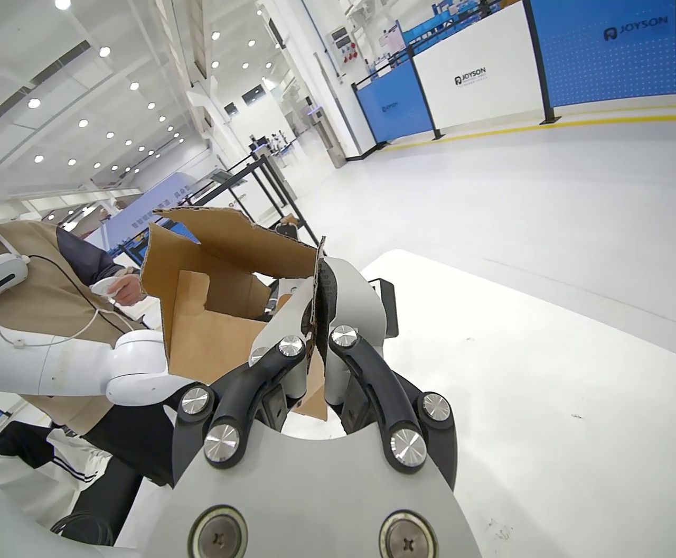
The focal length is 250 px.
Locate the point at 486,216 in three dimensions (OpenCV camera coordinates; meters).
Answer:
(1.148, -0.426, 1.718)

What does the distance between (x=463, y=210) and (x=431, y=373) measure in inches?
72.63

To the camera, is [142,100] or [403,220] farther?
[142,100]

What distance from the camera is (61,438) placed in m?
1.073

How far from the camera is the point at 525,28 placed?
188.9cm

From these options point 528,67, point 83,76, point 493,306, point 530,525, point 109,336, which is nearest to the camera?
point 530,525

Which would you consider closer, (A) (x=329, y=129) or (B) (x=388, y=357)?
(B) (x=388, y=357)

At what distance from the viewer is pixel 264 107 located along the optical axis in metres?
5.226

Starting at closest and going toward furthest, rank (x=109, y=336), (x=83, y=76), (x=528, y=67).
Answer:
1. (x=109, y=336)
2. (x=528, y=67)
3. (x=83, y=76)

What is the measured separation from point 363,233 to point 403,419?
245.2 cm

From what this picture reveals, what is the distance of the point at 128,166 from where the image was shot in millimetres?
5591

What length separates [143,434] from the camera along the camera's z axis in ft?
2.359

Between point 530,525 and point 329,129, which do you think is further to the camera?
point 329,129

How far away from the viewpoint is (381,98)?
11.860 feet

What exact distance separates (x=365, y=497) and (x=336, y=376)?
0.128ft

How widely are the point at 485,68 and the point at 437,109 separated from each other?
0.739 m

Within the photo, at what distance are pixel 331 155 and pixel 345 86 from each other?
1.123 metres

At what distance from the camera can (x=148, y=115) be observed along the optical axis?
207.79 inches

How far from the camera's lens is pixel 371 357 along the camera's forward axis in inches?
3.23

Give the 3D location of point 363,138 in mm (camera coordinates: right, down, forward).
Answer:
(689, -2308, 4162)

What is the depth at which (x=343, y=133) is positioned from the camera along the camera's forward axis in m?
4.205

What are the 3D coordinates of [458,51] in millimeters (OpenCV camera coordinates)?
(1442, -2366, 2448)

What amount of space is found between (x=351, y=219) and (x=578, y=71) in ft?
7.672
